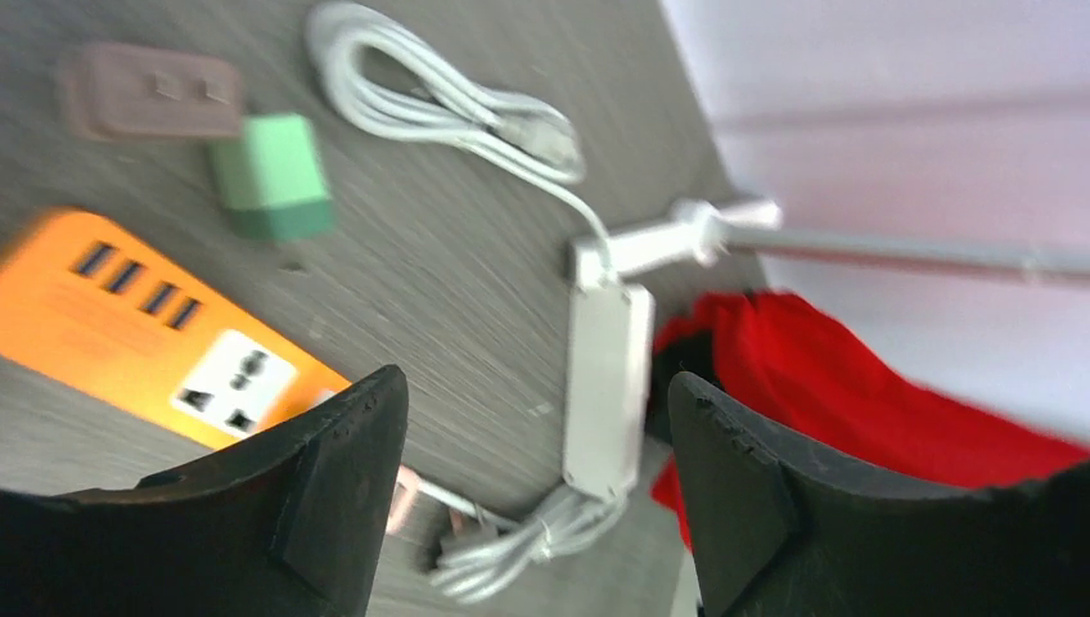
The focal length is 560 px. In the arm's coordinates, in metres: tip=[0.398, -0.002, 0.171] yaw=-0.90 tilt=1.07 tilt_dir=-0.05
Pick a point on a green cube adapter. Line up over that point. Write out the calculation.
Green cube adapter: pixel (266, 163)
Where the gripper would land: (271, 317)
Gap right in the image ≈ -0.017 m
Gap up in the image ≈ 0.063 m
Image right, in the arm's axes = (cos(yaw), sin(yaw)) = (cos(-0.90), sin(-0.90)) = (0.622, -0.783)
Image up, in the arm's axes = (-sin(yaw), cos(yaw)) = (0.783, 0.622)
Move = gap right × image right + gap up × image up = -0.017 × (0.622, -0.783) + 0.063 × (0.783, 0.622) = (0.039, 0.052) m
Goal = tip + move = (0.398, -0.002) + (0.039, 0.052) = (0.437, 0.050) m
Distance to move = √(0.039² + 0.052²) = 0.065 m
Lined up before the move (within 0.02 m)? 0.065 ≥ 0.02, so no
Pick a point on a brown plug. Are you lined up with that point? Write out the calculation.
Brown plug: pixel (153, 93)
Where the gripper would land: (271, 317)
Gap right in the image ≈ -0.052 m
Gap up in the image ≈ 0.081 m
Image right, in the arm's axes = (cos(yaw), sin(yaw)) = (cos(-0.90), sin(-0.90)) = (0.622, -0.783)
Image up, in the arm's axes = (-sin(yaw), cos(yaw)) = (0.783, 0.622)
Move = gap right × image right + gap up × image up = -0.052 × (0.622, -0.783) + 0.081 × (0.783, 0.622) = (0.031, 0.091) m
Goal = tip + move = (0.398, -0.002) + (0.031, 0.091) = (0.429, 0.089) m
Distance to move = √(0.031² + 0.091²) = 0.096 m
Lined up (within 0.02 m)? 0.096 ≥ 0.02, so no
